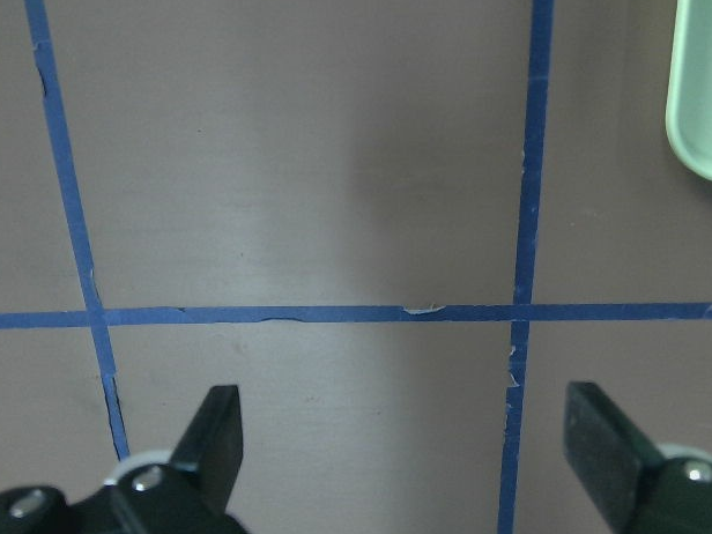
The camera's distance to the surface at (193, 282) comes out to 30.0 cm.
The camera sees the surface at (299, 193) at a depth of 28.1 cm.
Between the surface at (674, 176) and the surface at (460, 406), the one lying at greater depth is the surface at (460, 406).
